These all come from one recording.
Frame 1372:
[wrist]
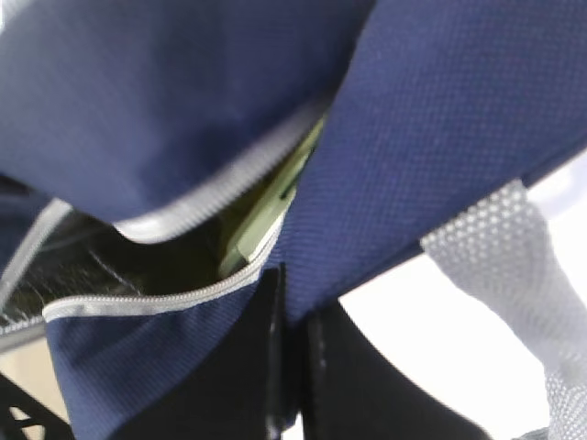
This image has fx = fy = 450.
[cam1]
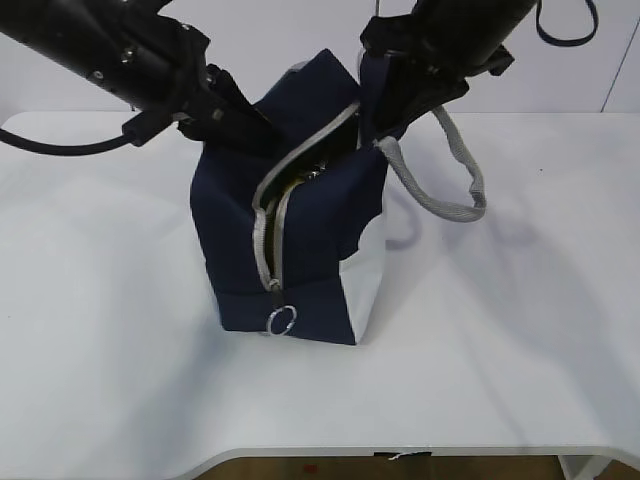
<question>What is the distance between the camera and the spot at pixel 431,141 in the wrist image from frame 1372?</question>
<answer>9.3 centimetres.</answer>
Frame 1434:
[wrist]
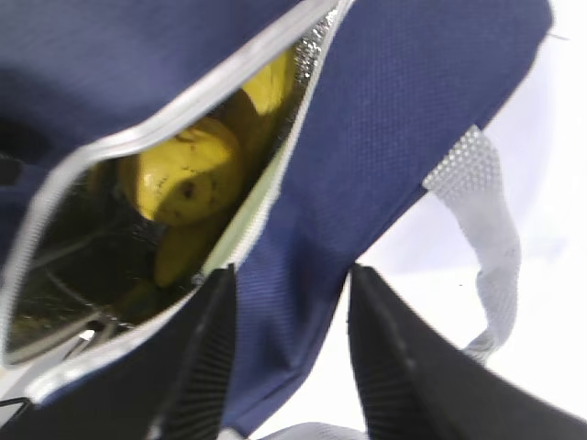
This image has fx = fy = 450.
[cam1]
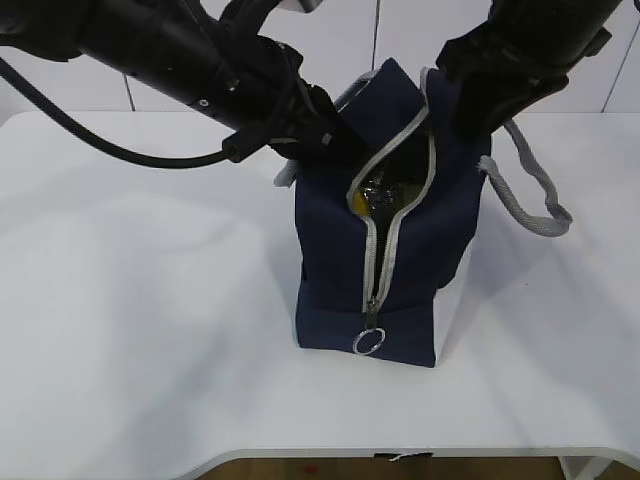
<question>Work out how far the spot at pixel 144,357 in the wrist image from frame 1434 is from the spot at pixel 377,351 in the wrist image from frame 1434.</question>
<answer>4.5 centimetres.</answer>
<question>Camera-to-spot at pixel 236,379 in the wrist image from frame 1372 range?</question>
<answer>7.0 centimetres.</answer>
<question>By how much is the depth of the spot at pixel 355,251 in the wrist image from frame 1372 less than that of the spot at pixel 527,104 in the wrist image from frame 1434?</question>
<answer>22.4 centimetres.</answer>
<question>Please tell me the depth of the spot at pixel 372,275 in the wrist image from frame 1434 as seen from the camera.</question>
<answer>11.0 centimetres.</answer>
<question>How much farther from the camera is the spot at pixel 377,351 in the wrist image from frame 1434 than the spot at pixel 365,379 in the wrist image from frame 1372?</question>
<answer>2.2 centimetres.</answer>
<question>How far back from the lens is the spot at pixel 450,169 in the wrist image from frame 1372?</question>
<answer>9.2 centimetres.</answer>
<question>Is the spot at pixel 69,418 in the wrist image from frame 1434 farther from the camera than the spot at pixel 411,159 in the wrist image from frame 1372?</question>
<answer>No.</answer>
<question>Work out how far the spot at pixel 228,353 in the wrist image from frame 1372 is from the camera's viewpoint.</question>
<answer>7.8 centimetres.</answer>
